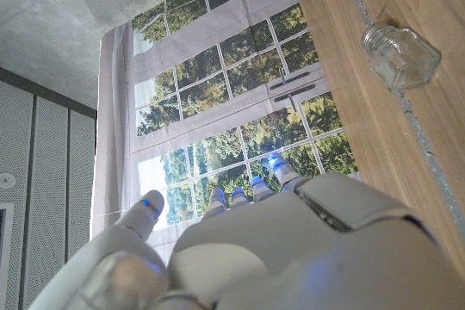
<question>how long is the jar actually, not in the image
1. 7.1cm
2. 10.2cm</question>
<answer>2</answer>
